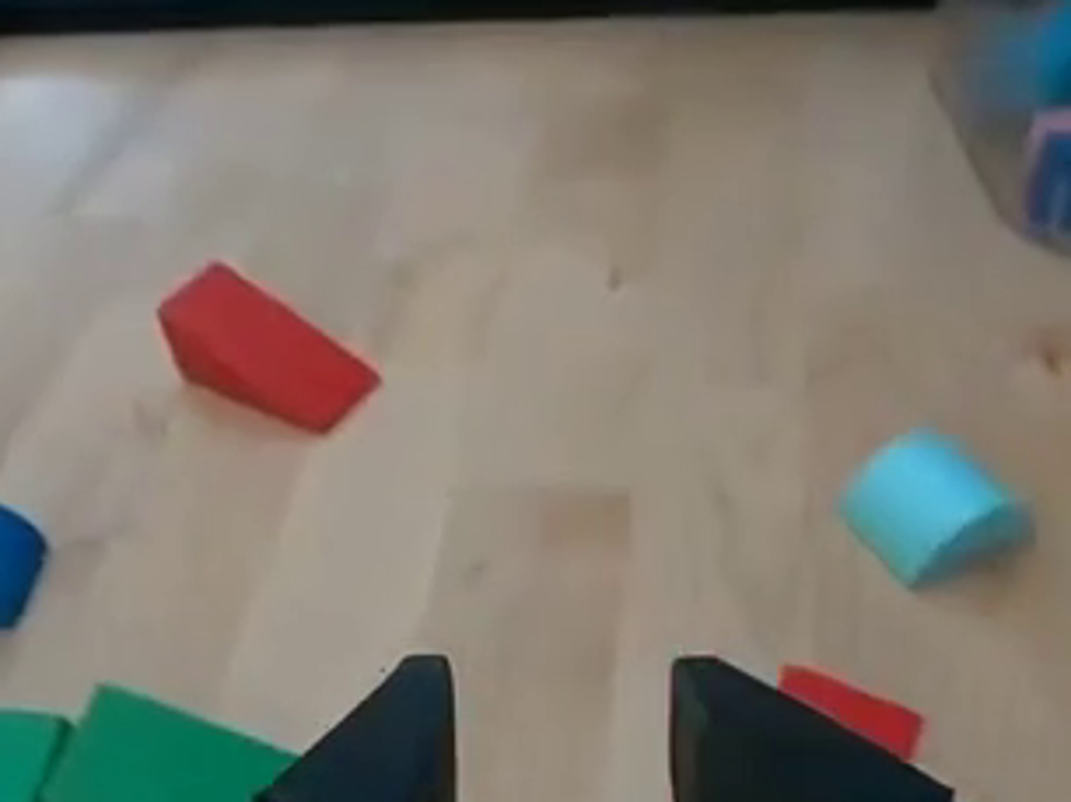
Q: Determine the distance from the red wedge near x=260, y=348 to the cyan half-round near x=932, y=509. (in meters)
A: It's about 0.193 m.
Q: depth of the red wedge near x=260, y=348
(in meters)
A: 0.342 m from the camera.
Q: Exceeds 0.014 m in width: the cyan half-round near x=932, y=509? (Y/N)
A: Y
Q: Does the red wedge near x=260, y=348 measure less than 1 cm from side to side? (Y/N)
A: N
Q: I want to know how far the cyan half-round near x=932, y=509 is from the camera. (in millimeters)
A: 269 mm.
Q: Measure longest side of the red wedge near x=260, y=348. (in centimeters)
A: Estimated 6.5 cm.
